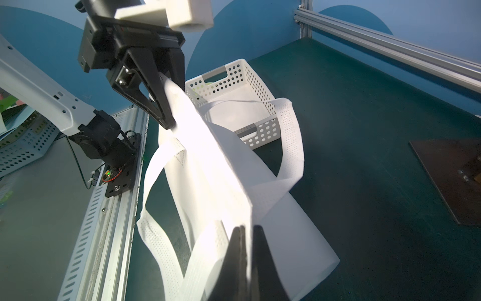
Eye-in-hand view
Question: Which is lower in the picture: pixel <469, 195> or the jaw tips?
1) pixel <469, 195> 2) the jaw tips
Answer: 2

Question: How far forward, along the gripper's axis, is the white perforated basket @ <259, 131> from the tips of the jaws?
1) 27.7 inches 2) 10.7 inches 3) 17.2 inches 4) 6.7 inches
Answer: 2

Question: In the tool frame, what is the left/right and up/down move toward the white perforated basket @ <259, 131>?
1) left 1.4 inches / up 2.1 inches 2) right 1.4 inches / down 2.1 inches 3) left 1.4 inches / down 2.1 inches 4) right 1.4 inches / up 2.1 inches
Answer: 2

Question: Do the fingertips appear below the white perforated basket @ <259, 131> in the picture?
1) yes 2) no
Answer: 1

